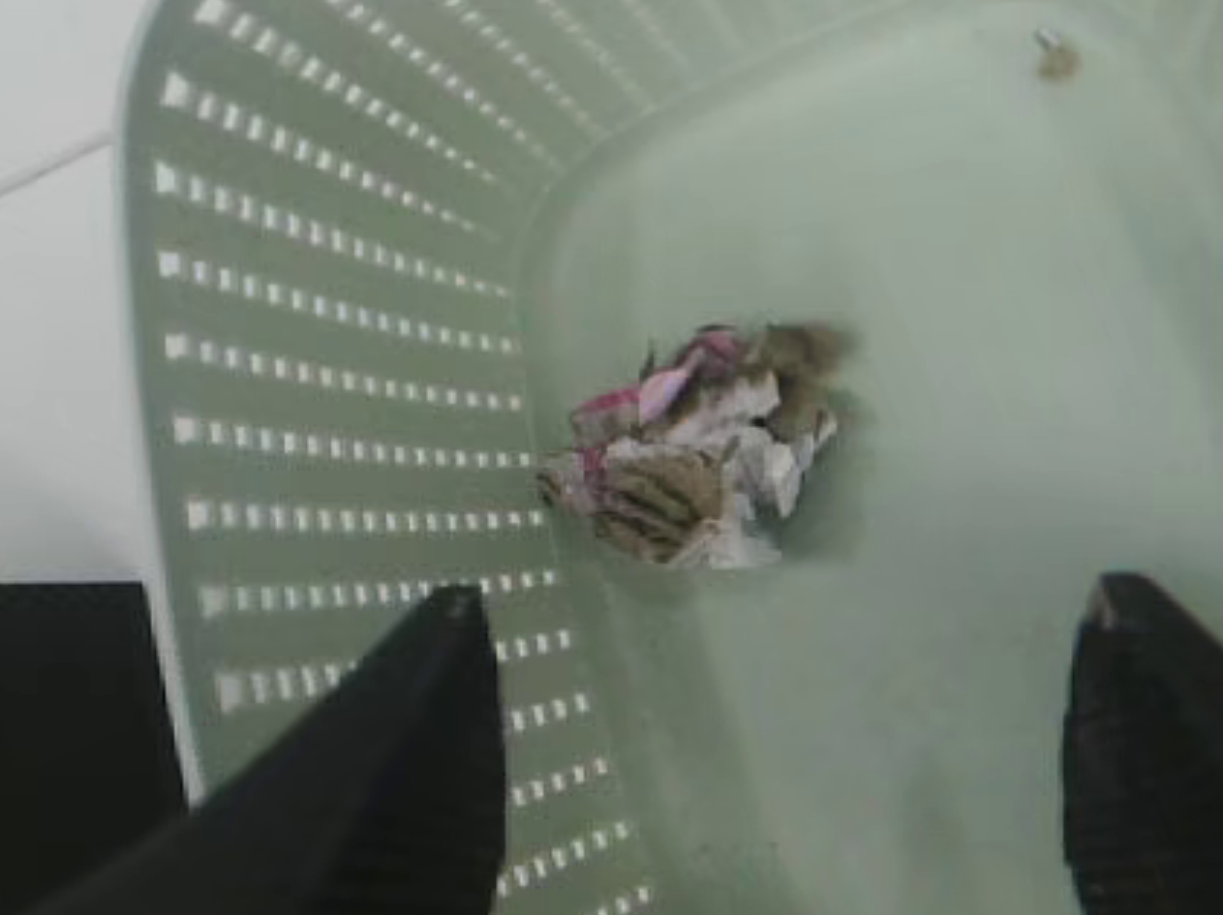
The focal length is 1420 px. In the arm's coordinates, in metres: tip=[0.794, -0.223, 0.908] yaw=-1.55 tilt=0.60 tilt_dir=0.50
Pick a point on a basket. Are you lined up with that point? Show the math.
Basket: pixel (986, 27)
Where the gripper would land if lowered vertically: (975, 541)
Error right in the picture ≈ 0.003 m
Error up in the picture ≈ 0.088 m
Picture right, in the arm's axes = (cos(yaw), sin(yaw)) = (cos(-1.55), sin(-1.55)) = (0.021, -1.000)
Picture up, in the arm's axes = (-sin(yaw), cos(yaw)) = (1.000, 0.021)
Move = error right * picture right + error up * picture up = 0.003 * (0.021, -1.000) + 0.088 * (1.000, 0.021) = (0.088, -0.001) m
New position = tip + move = (0.794, -0.223) + (0.088, -0.001) = (0.882, -0.224) m
Distance to move = sqrt(0.088^2 + (-0.001)^2) = 0.088 m
Lined up (within 0.02 m)? 0.088 >= 0.02, so no
